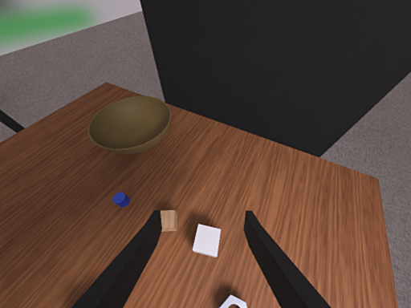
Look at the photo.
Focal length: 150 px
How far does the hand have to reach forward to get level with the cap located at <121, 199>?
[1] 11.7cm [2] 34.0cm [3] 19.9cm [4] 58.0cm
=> [1] 11.7cm
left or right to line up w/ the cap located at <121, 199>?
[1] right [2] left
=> [2] left
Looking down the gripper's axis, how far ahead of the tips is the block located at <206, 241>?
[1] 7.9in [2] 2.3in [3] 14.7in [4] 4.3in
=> [2] 2.3in
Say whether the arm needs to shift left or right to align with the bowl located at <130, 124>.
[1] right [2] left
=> [2] left
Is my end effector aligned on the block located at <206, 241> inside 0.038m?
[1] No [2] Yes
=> [1] No
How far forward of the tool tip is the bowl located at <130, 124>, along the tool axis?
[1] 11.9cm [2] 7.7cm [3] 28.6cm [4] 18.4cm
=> [3] 28.6cm
